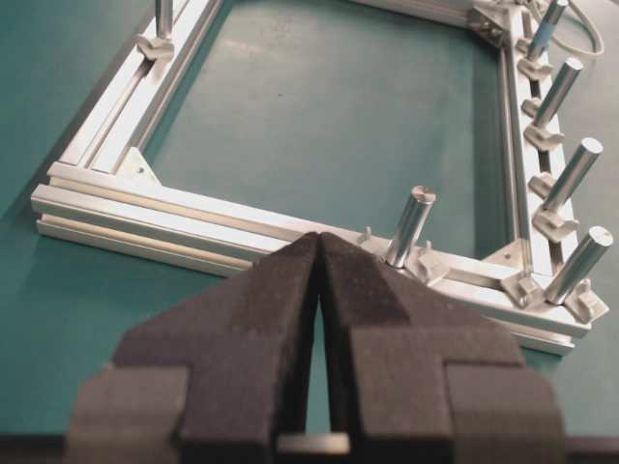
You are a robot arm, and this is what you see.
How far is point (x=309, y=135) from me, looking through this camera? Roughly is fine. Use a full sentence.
The z-distance from the camera to point (x=309, y=135) is 437mm.
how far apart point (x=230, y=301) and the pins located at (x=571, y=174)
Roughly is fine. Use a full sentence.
The estimated distance from the pins located at (x=571, y=174) to point (x=230, y=301) is 313mm.
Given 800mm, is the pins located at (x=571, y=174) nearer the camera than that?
Yes
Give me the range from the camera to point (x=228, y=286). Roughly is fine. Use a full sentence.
Point (x=228, y=286) lies at roughly 104mm from the camera.
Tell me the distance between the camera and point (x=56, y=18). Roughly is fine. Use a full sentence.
By my estimate, point (x=56, y=18) is 483mm from the camera.
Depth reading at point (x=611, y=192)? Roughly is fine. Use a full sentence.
The camera sees point (x=611, y=192) at a depth of 449mm.
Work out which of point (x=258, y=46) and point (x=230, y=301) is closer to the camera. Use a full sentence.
Comparing how far point (x=258, y=46) and point (x=230, y=301) are from the camera, the nearer is point (x=230, y=301).
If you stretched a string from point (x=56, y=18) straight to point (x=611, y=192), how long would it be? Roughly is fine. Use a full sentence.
The estimated distance from point (x=611, y=192) to point (x=56, y=18) is 444mm.
